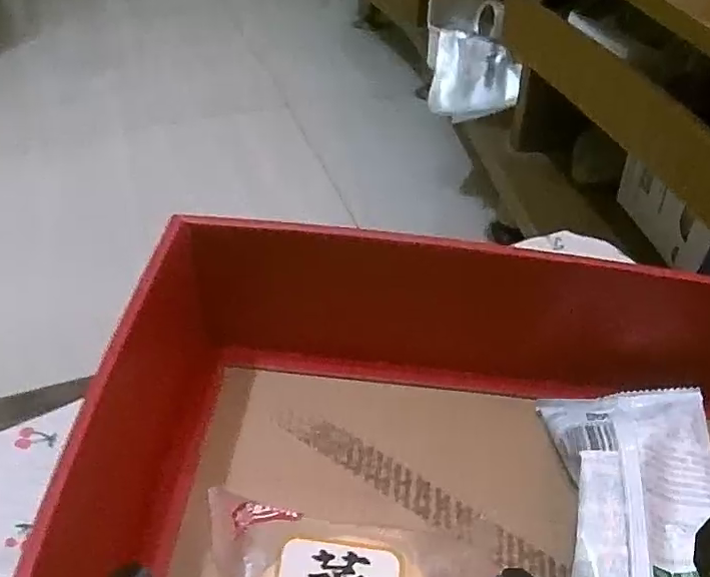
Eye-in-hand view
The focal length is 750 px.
How far into the scene is the red box at column 531, row 305, counting from the camera? In meters, please.

0.29

How far into the scene is point column 221, row 132, counting from the camera? In meters, please.

1.11

How far into the scene is point column 676, row 1, counting from the camera? In meters, please.

0.45

How far into the scene is point column 469, row 310, counting from the camera? In meters, please.

0.30

How far into the scene is point column 505, row 355, counting from the camera? In meters, please.

0.31

